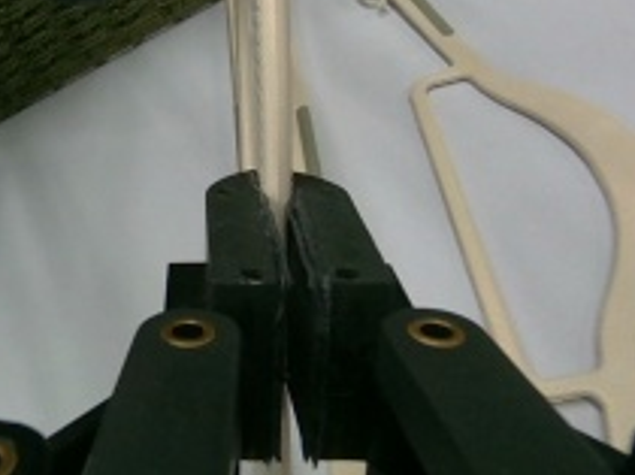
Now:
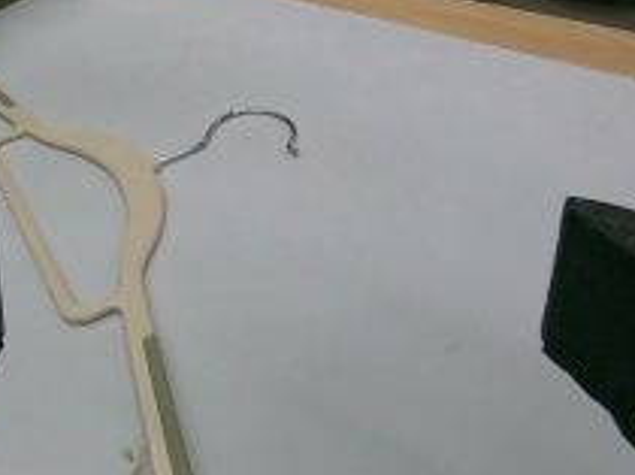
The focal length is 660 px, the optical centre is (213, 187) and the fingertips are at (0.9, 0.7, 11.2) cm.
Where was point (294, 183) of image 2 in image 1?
out of view
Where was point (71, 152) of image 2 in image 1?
[530, 118]
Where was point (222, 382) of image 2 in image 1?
out of view
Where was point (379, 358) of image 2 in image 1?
out of view
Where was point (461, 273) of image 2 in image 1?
out of view
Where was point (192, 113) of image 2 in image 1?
out of view
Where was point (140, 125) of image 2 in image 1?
out of view
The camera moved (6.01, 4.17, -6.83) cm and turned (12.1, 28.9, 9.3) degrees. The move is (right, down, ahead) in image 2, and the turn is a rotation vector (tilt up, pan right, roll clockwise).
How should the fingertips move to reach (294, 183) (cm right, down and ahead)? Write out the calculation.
In image 1: out of view, so can't triangulate
Depth ~ 32.2 cm
Right of the camera = (x - centre x) * depth / focal length = (294 - 213) * 32.2 / 660 = 4.0 cm
Down from the camera = (y - centre y) * depth / focal length = (183 - 187) * 32.2 / 660 = -0.2 cm
From the fingertips = (right, down, depth) - fingertips = (4.0, -0.2, 32.2) - (0.9, 0.7, 11.2) = (3.1, -0.9, 21.0) cm
Between the fingers? no
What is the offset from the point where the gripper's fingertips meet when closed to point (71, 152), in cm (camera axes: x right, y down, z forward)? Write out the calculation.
In image 1: (530, 118)
Lens distortion: small
Corrected for the turn = (530, 118) rotated by (-12.1, -28.9, -9.3) degrees = (173, 241)
Shift in x = 173 - 71 = 102 px
Pixels from centre = 173 - 213 = -40 px
Depth = (focal length * move right - pixels from centre * move ahead) / shift = (660 * 6.01 - (-40) * (-6.83)) / 102 = (3966.6 - 273.2) / 102 = 3693.4 / 102 = 36.2 cm
Right of the camera = (x - centre x) * depth / focal length = (71 - 213) * 36.2 / 660 = -7.8 cm
Down from the camera = (y - centre y) * depth / focal length = (152 - 187) * 36.2 / 660 = -1.9 cm
From the fingertips = (right, down, depth) - fingertips = (-7.8, -1.9, 36.2) - (0.9, 0.7, 11.2) = (-8.7, -2.6, 25.0) cm
Between the fingers? no
